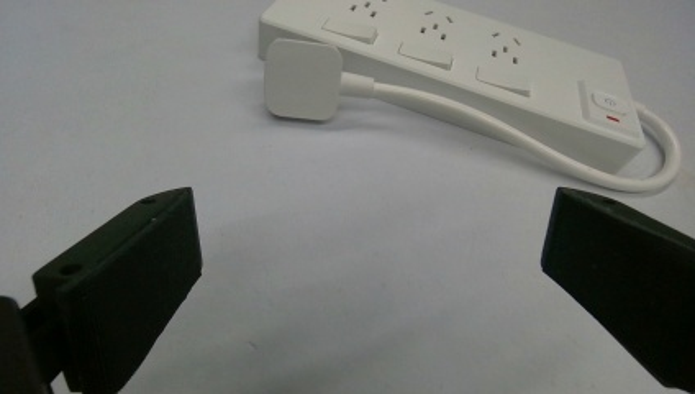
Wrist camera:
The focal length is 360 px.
Using depth, how far is the surface at (545, 104) from the surface at (641, 173)? Roughly is fine. Use a full sentence. Taking depth into account, the surface at (545, 104) and the surface at (641, 173) are 8 cm apart.
Is the surface at (381, 320) nearer the camera than the surface at (66, 35), or is it the reverse? Use a full sentence. Of the surface at (381, 320) and the surface at (66, 35), the one in front from the camera's view is the surface at (381, 320).
Is the surface at (490, 97) more in the foreground than the surface at (426, 25)? yes
Compute the depth of the surface at (685, 224) in camera coordinates. Roughly is fine. Use a full sentence. From the look of it, the surface at (685, 224) is 18 cm from the camera.
